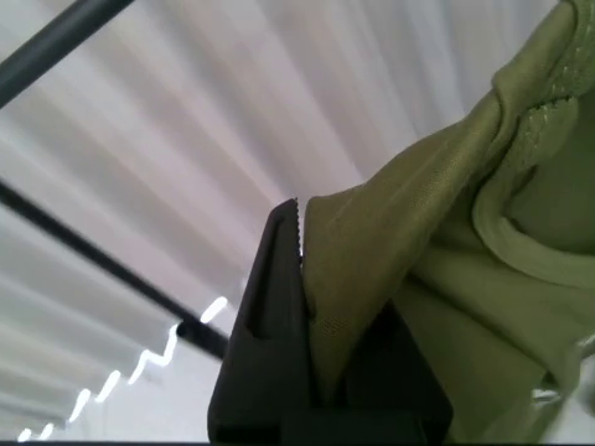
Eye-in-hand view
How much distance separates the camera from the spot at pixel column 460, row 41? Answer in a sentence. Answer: From the viewpoint of this photo, the spot at pixel column 460, row 41 is 117.5 centimetres away.
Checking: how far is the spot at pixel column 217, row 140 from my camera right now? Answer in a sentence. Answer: As far as I can tell, the spot at pixel column 217, row 140 is 112.3 centimetres from the camera.
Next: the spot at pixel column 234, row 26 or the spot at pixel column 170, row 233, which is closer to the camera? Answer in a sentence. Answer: Weighing the spot at pixel column 234, row 26 against the spot at pixel column 170, row 233 for camera distance, the nearer is the spot at pixel column 234, row 26.
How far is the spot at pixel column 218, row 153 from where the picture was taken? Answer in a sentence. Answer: As far as I can tell, the spot at pixel column 218, row 153 is 114.6 centimetres from the camera.
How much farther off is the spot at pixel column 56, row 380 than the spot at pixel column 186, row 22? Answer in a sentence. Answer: In this image, the spot at pixel column 56, row 380 is behind the spot at pixel column 186, row 22 by roughly 53.6 centimetres.
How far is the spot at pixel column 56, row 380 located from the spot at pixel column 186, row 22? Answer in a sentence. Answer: The vector from the spot at pixel column 56, row 380 to the spot at pixel column 186, row 22 has a length of 134.9 centimetres.
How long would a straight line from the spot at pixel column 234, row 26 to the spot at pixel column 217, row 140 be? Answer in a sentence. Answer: From the spot at pixel column 234, row 26 to the spot at pixel column 217, row 140 it is 30.3 centimetres.
